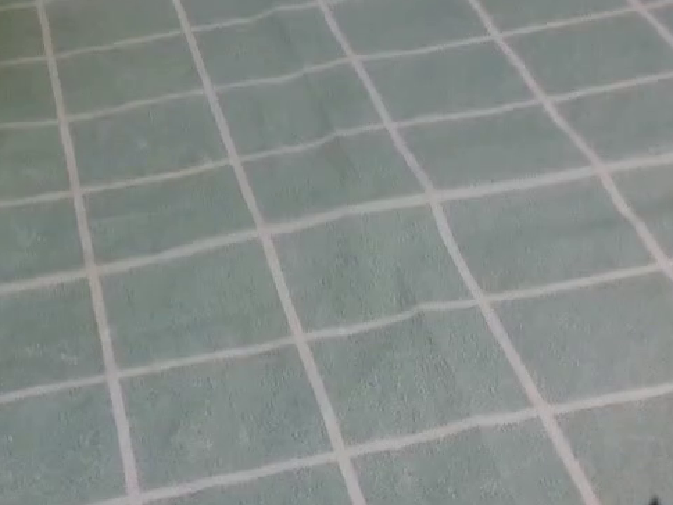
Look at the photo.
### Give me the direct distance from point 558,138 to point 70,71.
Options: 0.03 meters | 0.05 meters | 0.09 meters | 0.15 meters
0.15 meters

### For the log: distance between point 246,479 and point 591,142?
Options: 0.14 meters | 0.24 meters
0.14 meters

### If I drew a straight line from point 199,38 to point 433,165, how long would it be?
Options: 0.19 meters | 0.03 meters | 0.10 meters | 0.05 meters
0.10 meters

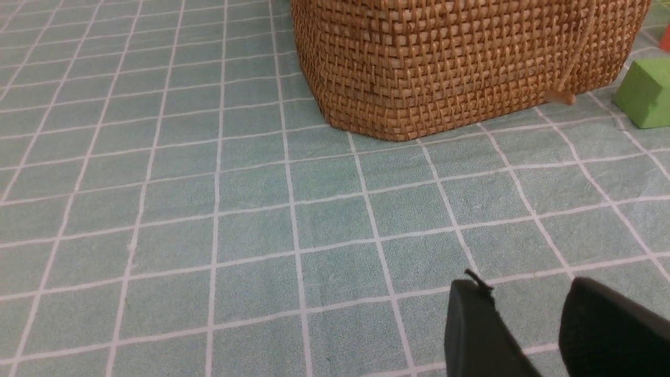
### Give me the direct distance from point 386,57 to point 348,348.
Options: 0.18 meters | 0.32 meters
0.18 meters

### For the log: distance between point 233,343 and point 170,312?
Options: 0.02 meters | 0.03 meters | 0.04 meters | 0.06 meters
0.04 meters

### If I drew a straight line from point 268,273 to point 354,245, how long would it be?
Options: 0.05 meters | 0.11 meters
0.05 meters

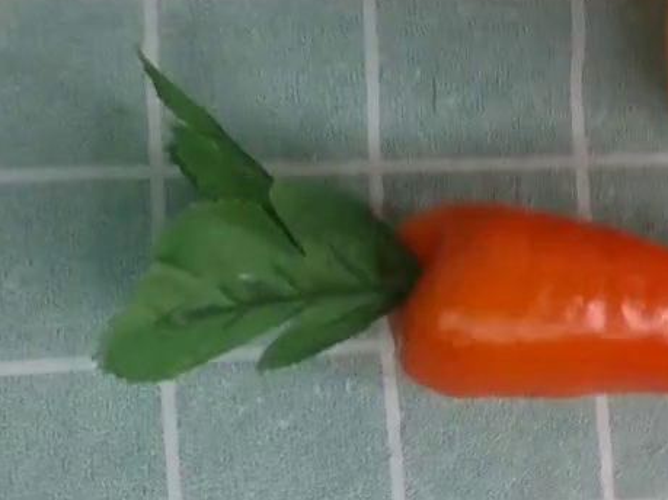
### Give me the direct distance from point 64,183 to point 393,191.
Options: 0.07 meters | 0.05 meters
0.07 meters

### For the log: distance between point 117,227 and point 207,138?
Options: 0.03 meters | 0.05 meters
0.03 meters

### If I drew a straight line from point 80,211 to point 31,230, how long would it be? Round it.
0.01 meters

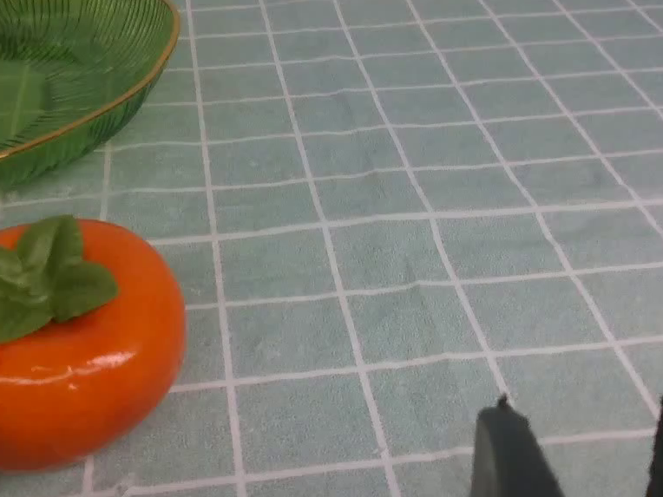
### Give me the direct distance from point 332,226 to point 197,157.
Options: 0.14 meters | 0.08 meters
0.08 meters

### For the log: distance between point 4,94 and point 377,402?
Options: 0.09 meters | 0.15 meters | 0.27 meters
0.27 meters

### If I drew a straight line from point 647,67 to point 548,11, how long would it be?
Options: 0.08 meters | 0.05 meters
0.08 meters

